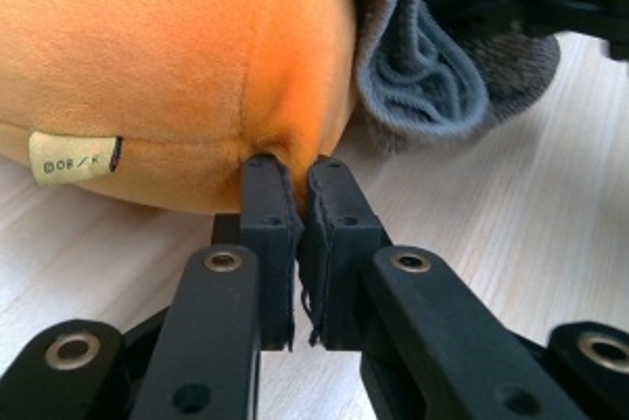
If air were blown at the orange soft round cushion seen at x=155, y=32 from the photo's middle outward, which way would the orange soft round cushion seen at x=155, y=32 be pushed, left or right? Left
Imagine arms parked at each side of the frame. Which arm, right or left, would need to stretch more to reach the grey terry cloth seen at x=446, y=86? Left
